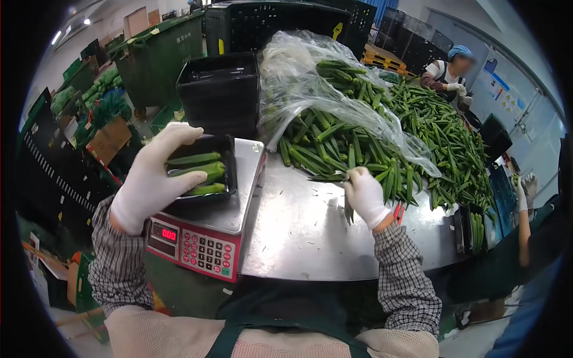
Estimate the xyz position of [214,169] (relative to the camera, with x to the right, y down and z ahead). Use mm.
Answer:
(-151, -21, 329)

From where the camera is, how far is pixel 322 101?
48.1cm

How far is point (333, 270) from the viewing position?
1.233 feet

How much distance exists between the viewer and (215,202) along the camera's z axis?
0.33 m

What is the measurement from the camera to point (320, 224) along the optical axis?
1.438ft

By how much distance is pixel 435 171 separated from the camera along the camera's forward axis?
51.7 centimetres

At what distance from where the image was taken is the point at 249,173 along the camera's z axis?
361 mm

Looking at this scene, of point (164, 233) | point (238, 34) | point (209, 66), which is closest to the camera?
point (164, 233)

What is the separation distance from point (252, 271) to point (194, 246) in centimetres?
13.5

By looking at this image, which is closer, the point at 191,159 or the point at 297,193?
the point at 191,159

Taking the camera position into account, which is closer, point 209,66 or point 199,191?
point 199,191

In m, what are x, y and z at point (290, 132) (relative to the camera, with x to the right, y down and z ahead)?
(-0.008, -0.141, 0.533)

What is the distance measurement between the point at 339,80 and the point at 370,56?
14.112 ft

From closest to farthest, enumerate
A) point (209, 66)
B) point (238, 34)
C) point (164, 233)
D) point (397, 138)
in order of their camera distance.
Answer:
point (164, 233) < point (209, 66) < point (397, 138) < point (238, 34)

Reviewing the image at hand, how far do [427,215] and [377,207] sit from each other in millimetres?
343

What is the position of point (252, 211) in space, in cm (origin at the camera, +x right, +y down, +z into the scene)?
(-9.8, 7.6, 43.5)

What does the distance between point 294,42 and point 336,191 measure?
460mm

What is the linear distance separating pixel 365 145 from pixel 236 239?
45.8 cm

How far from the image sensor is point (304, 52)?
1.457 ft

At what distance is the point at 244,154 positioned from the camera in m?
0.39

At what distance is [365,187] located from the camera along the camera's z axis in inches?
13.81

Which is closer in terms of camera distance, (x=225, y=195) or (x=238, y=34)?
(x=225, y=195)

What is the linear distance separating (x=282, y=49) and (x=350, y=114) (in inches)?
10.90
